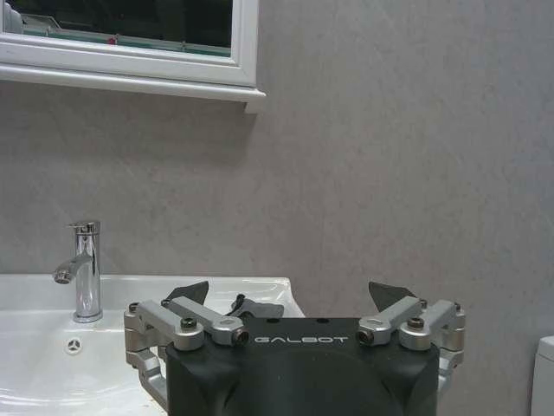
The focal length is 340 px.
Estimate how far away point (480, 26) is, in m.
0.803
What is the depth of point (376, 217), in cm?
79.2
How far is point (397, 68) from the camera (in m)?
0.779
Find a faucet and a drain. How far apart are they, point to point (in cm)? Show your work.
Faucet: pixel (83, 268), depth ≈ 61.2 cm
Drain: pixel (74, 346), depth ≈ 57.9 cm
Difference in the image plane ≈ 13.0 cm
Depth difference = 61.2 − 57.9 = 3.3 cm
Straight-line distance = √(difference in the image plane² + depth difference²) = √(13.0² + 3.3²) = 13.4 cm
